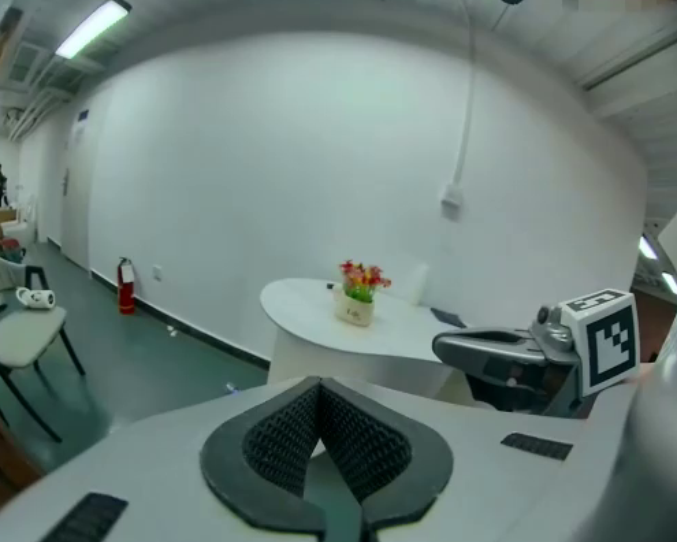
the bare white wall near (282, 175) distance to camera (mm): 1023
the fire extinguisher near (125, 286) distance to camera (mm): 1132
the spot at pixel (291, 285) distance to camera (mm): 836
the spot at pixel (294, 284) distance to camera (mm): 855
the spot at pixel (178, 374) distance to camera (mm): 945
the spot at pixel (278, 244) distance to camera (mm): 1092
